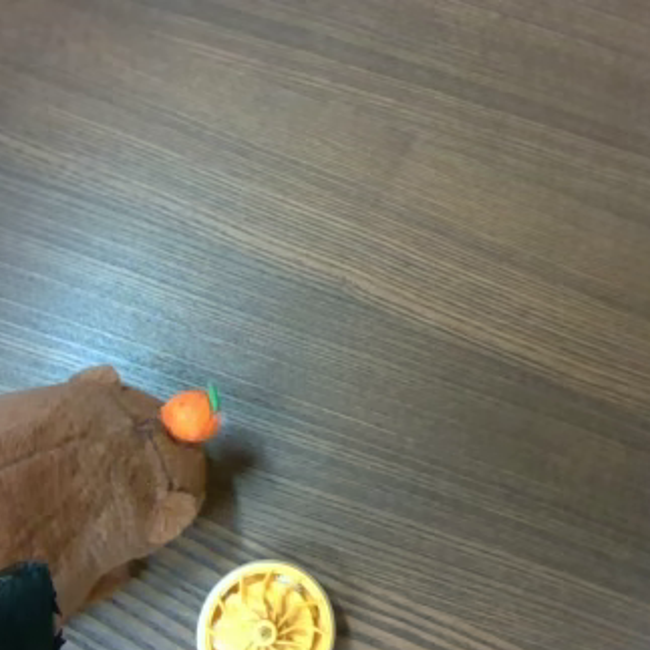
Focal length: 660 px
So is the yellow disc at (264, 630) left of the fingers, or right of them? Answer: Left
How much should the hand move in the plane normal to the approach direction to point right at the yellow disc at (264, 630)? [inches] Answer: Left: 1.5 inches; down: 4.9 inches
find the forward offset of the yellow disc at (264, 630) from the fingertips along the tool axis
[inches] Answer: Approx. 4.1 inches
